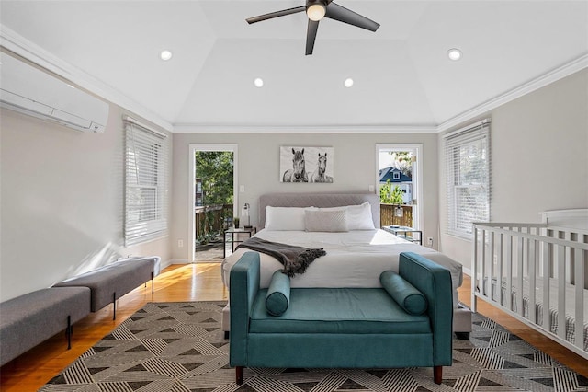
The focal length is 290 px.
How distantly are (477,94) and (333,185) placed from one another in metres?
2.42

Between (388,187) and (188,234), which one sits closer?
(188,234)

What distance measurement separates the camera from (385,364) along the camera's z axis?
1.79 m

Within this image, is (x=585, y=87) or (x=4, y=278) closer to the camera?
(x=4, y=278)

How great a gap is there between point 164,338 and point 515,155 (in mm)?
4085

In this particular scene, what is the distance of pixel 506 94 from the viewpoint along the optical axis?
3443 mm

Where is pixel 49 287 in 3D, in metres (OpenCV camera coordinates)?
(-2.13, 0.79, 2.56)

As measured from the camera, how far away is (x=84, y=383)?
1.88 m

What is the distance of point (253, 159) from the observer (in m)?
5.12

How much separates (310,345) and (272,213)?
112 inches

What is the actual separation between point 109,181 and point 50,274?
47.0 inches

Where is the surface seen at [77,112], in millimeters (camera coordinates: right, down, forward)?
(-1970, -757, 2678)

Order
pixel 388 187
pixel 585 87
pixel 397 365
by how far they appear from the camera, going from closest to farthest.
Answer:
pixel 397 365 < pixel 585 87 < pixel 388 187

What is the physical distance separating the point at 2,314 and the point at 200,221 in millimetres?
4604

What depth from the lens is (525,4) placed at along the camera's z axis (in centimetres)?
254

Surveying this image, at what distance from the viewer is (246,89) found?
4469 mm

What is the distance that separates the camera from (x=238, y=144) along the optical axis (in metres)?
5.12

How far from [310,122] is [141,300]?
3.59 m

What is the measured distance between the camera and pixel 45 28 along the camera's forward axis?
7.92 ft

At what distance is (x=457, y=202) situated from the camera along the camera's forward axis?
4.61 meters

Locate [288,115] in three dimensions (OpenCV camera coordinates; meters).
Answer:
(-0.10, -1.34, 4.91)

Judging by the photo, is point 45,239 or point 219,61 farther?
point 219,61

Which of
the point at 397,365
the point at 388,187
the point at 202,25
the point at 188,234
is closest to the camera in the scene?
the point at 397,365
